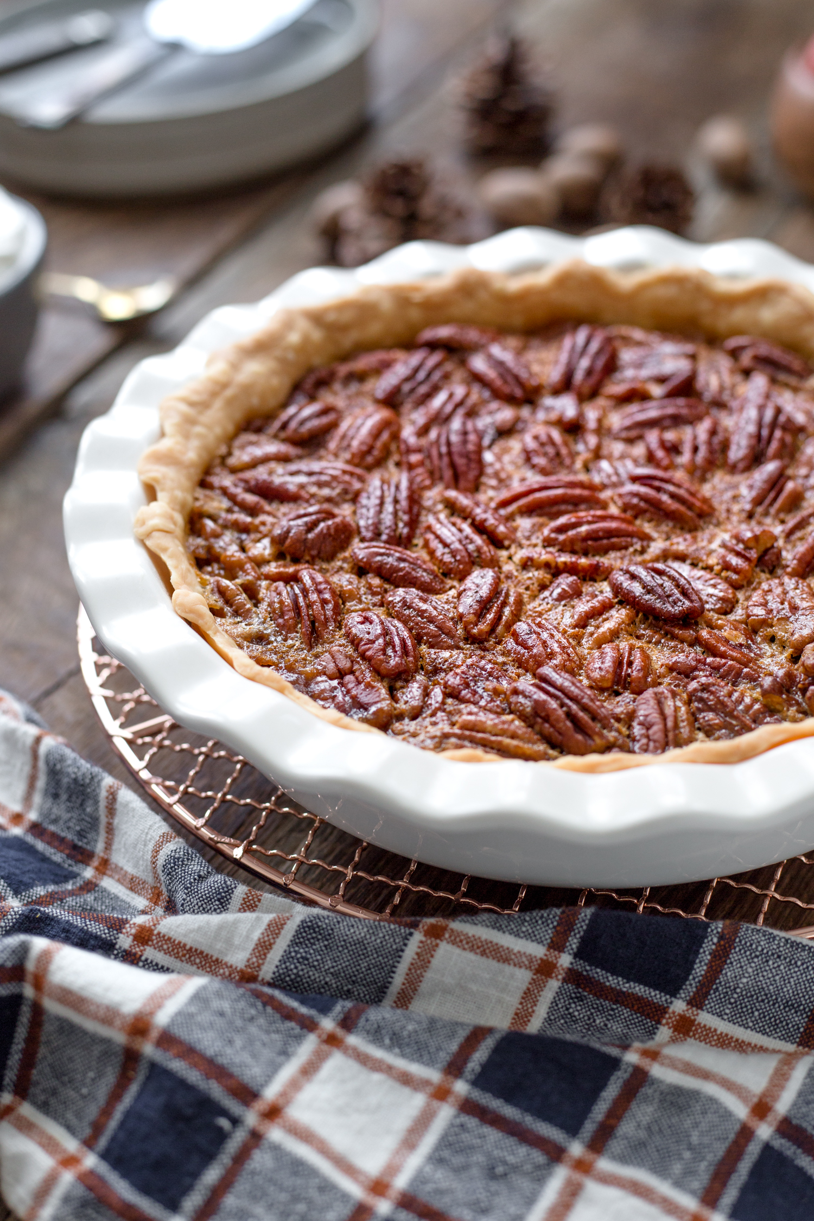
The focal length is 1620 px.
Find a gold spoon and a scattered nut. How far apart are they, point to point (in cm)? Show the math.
Gold spoon: at (111, 296), depth ≈ 64.6 cm
Scattered nut: at (519, 197), depth ≈ 67.1 cm
Difference across the image ≈ 17.0 cm
Depth difference = 67.1 - 64.6 = 2.5 cm
Total distance = √(difference across the image² + depth difference²) = √(17.0² + 2.5²) = 17.2 cm
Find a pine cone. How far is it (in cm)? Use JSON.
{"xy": [402, 214], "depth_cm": 67.1}
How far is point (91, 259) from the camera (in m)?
0.683
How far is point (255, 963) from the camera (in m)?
0.444
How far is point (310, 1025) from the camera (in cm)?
42.9
